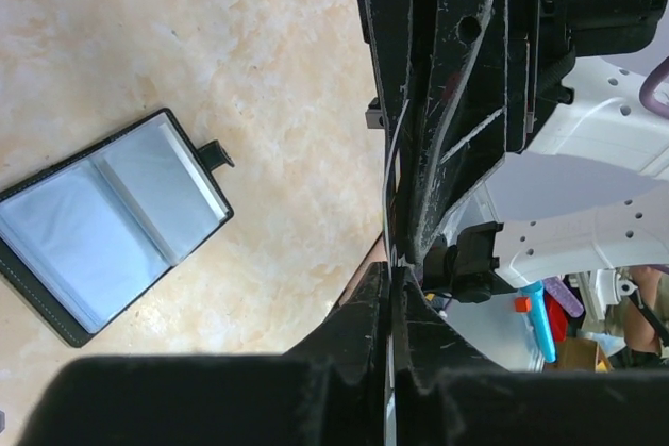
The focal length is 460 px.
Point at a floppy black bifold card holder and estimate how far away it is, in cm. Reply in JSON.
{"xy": [28, 270], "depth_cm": 27.4}
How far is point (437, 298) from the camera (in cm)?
68.4
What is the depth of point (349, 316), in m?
0.098
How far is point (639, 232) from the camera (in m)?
0.417
